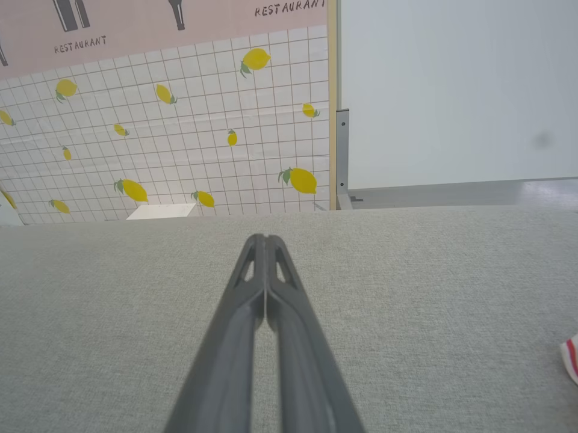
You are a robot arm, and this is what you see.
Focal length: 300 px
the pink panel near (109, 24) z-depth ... 73.7 centimeters
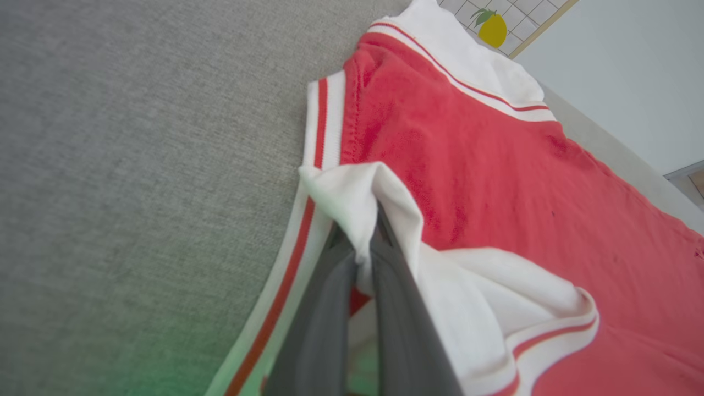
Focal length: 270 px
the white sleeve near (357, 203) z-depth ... 8.8 centimeters
